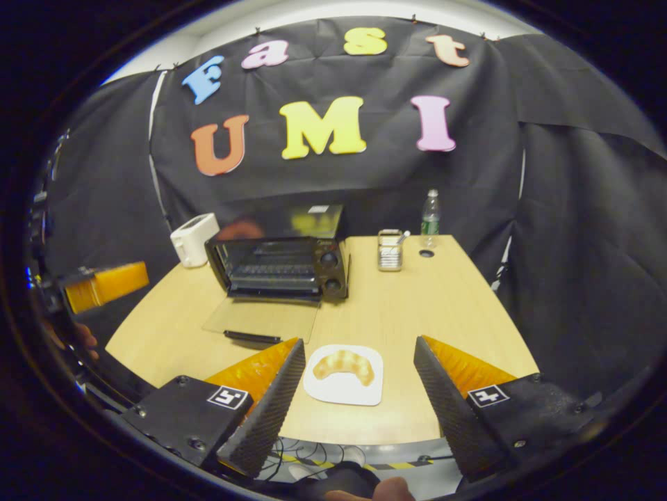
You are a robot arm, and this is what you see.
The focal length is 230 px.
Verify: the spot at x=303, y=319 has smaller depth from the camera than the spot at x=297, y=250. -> Yep.
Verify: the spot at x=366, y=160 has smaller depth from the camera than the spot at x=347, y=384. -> Nope.
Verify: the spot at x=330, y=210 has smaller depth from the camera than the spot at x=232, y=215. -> Yep.
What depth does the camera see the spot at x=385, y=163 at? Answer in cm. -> Around 82.9 centimeters.
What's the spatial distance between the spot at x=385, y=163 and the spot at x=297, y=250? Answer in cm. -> Around 56.1 centimeters.
